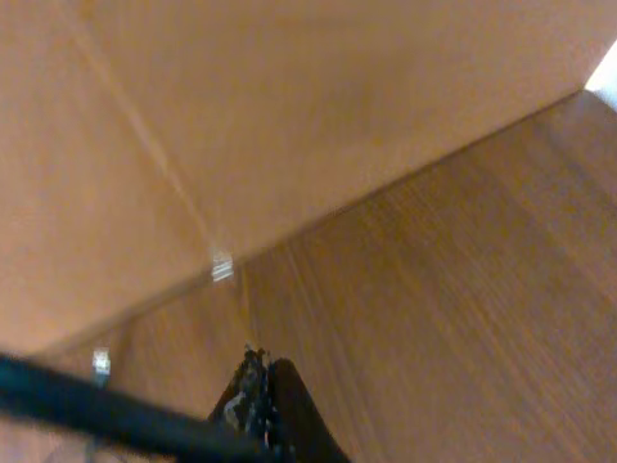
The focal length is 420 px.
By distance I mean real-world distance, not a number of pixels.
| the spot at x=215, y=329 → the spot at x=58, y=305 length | 13.0 centimetres |
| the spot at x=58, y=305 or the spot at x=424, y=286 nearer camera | the spot at x=58, y=305 |
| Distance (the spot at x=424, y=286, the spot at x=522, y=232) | 10.6 centimetres |
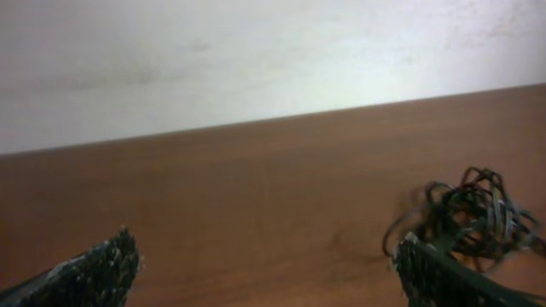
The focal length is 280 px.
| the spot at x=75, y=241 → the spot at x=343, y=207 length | 34.4 centimetres |
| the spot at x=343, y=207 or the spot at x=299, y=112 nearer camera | the spot at x=343, y=207 |
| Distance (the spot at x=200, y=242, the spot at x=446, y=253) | 27.2 centimetres |
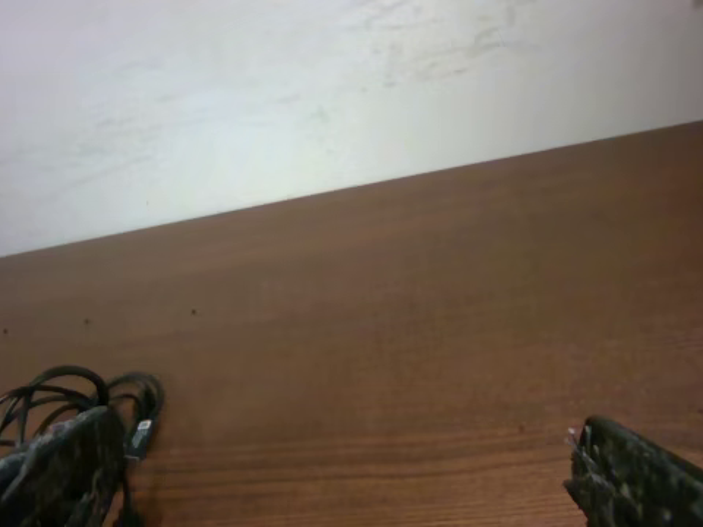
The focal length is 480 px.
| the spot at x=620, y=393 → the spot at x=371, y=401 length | 14.9 centimetres |
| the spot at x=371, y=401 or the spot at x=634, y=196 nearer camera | the spot at x=371, y=401 |
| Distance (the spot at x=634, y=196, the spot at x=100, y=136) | 61.9 centimetres |
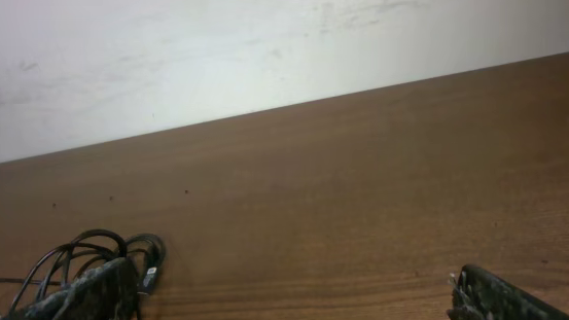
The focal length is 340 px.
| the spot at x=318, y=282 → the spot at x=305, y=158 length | 20.1 centimetres |
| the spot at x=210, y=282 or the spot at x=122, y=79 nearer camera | the spot at x=210, y=282 |
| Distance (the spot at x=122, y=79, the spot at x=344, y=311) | 57.2 centimetres |
